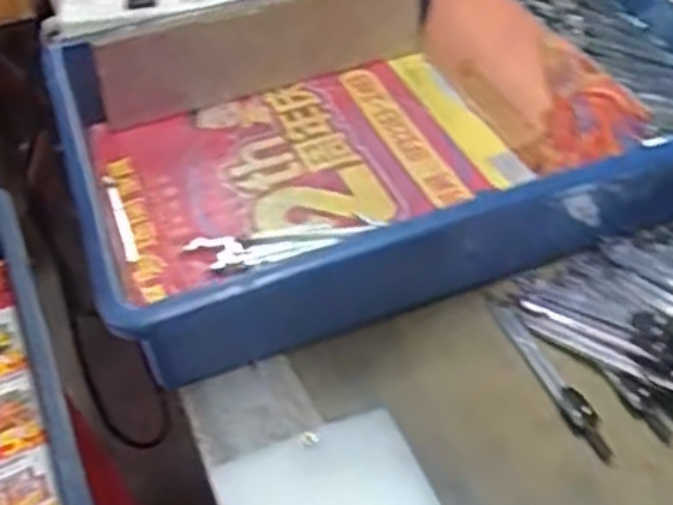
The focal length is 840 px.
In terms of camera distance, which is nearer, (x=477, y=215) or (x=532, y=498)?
(x=532, y=498)

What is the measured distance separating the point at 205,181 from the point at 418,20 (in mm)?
219

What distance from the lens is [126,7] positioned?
0.694 meters

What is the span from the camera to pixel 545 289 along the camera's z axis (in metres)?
0.479

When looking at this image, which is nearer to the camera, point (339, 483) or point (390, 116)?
point (339, 483)

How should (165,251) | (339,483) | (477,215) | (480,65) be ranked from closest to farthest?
1. (339,483)
2. (477,215)
3. (165,251)
4. (480,65)

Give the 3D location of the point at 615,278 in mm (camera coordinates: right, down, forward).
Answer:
(156, 14, 469)

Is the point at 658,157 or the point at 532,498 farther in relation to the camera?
the point at 658,157

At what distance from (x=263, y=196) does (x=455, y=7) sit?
0.712 ft

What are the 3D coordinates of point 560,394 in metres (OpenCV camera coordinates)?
(0.115, 0.072, 0.435)

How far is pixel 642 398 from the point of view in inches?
16.96

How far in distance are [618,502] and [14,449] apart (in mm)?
430

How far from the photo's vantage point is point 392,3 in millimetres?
627

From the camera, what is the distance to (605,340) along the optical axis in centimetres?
44.7

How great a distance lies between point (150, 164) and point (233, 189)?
0.240ft

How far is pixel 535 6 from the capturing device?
1.869 ft

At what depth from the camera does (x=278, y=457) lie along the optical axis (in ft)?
1.347

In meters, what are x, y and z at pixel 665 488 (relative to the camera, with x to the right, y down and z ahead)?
(0.156, 0.112, 0.403)

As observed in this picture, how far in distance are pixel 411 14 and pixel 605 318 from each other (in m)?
0.303

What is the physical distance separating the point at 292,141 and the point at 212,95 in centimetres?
7.7

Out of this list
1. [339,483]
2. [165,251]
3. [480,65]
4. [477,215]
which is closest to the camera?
[339,483]

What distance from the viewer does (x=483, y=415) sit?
0.434 metres

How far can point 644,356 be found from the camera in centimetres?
43.3
